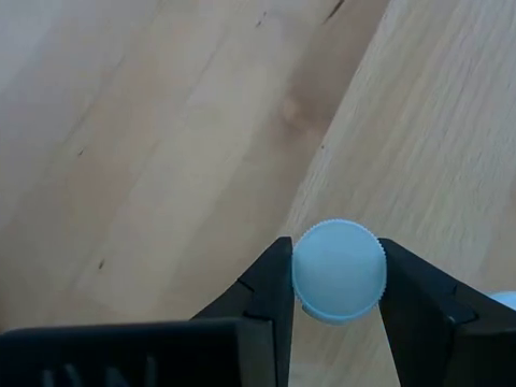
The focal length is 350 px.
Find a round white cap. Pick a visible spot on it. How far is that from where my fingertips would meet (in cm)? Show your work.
Where the fingertips would meet: pixel (337, 257), depth: about 11.0 cm
Round white cap: pixel (339, 256), depth: about 9.4 cm
Ahead = object depth - fingertip depth = 9.4 - 11.0 = -1.6 cm
Right of the fingertips: about -0.1 cm
Down from the fingertips: about -0.3 cm
Straight-line distance = sqrt(ahead^2 + right^2 + down^2) = sqrt((-1.6)^2 + (-0.1)^2 + (-0.3)^2) = 1.6 cm
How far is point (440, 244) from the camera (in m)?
0.166
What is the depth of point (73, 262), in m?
0.195
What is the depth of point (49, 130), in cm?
20.4
